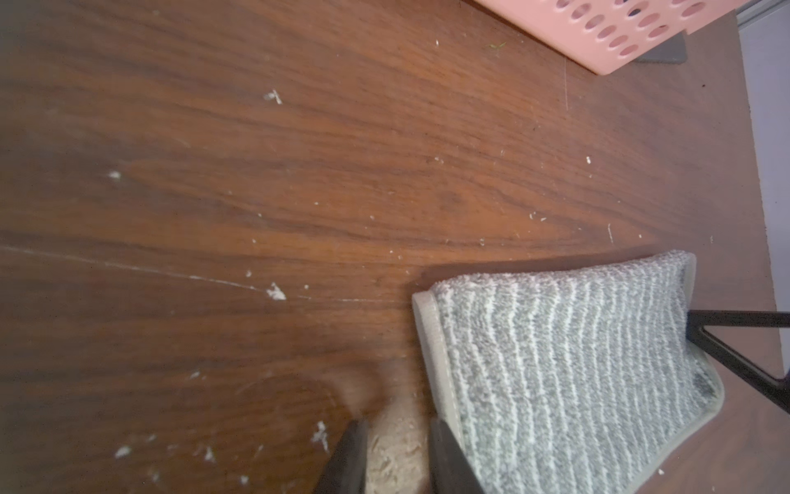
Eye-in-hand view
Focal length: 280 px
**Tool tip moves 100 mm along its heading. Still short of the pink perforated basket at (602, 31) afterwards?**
Yes.

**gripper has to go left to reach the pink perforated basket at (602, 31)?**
No.

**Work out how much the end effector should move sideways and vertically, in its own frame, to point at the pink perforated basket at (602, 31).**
Right 126 mm, then up 129 mm.

